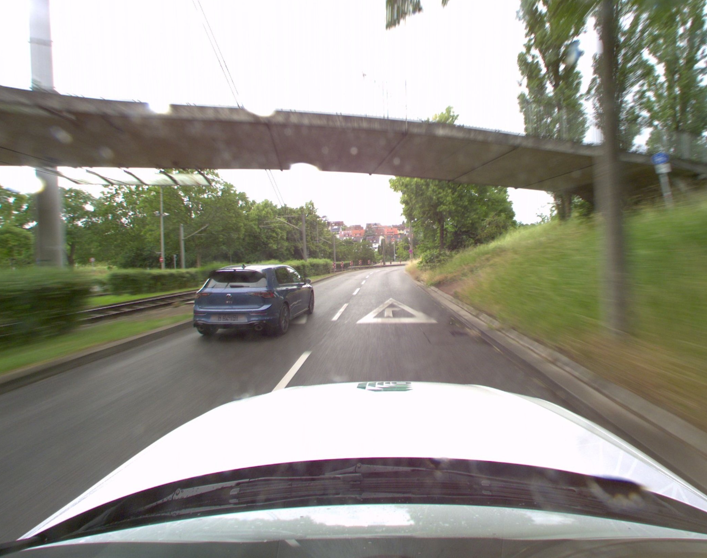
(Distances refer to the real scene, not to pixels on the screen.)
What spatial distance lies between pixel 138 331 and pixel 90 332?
1.43 m

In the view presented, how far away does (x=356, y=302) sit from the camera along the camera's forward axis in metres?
12.1

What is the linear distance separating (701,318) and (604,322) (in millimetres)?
823

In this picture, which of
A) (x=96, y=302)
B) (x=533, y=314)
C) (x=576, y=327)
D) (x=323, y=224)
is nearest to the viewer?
(x=576, y=327)

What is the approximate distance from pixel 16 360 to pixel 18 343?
196cm

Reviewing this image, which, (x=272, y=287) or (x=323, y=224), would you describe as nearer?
(x=272, y=287)

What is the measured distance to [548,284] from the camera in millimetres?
6049

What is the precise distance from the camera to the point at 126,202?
64.0 m

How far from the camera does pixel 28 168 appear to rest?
1284 cm

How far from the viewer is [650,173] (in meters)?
12.3

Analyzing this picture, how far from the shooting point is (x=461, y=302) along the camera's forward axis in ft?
31.1

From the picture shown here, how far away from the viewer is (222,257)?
64.2m

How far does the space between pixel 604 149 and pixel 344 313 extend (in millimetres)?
7234

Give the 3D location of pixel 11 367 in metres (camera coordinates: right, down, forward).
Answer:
(-4.61, 1.16, 4.99)

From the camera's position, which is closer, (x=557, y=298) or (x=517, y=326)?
(x=557, y=298)

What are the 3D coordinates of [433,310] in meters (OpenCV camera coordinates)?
(2.42, 0.91, 9.78)

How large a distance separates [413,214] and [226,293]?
16.1 metres

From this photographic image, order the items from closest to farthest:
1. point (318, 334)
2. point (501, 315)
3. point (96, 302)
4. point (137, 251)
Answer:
1. point (501, 315)
2. point (318, 334)
3. point (96, 302)
4. point (137, 251)

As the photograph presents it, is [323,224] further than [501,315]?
Yes

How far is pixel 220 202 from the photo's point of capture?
50838mm

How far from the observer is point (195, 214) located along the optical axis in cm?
4608

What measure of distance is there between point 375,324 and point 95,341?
537 centimetres

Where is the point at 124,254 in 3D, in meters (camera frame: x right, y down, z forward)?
(-37.49, -4.24, 57.84)
